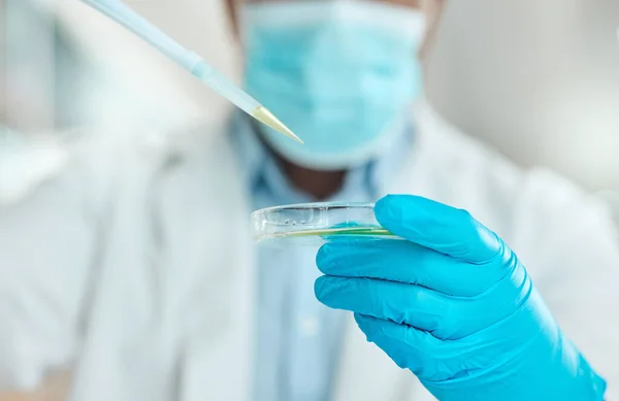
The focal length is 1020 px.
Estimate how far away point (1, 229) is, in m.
0.665
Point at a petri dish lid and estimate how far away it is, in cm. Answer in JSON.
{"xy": [317, 221], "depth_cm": 45.3}
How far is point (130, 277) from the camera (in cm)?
67.8
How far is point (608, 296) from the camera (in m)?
0.651
